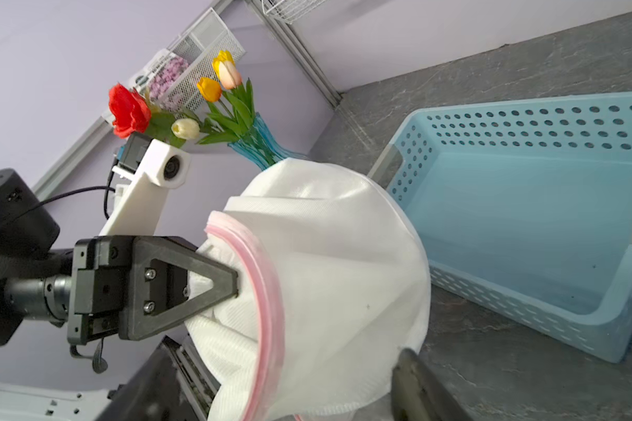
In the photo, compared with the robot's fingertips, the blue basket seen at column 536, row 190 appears higher.
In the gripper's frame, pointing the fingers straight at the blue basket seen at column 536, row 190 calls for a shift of 11.5 in right and 4.3 in down.
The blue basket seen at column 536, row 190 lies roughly 16.8 in from the fingertips.
